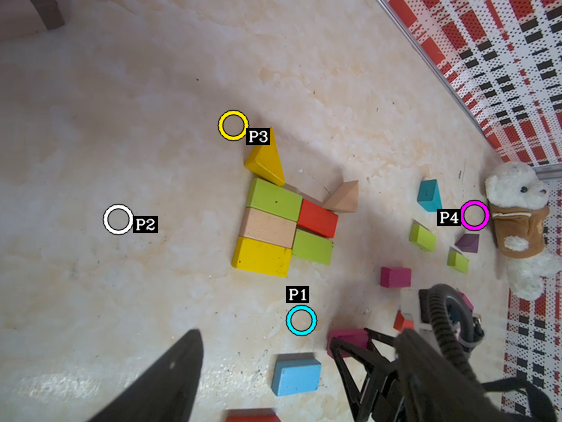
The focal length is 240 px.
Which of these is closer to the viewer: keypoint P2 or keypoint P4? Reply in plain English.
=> Keypoint P2, it seems.
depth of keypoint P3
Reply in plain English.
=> Estimated at 255 mm.
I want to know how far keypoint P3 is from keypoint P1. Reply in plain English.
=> About 226 mm, straight-line.
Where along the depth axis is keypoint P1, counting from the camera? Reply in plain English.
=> Estimated at 291 mm.
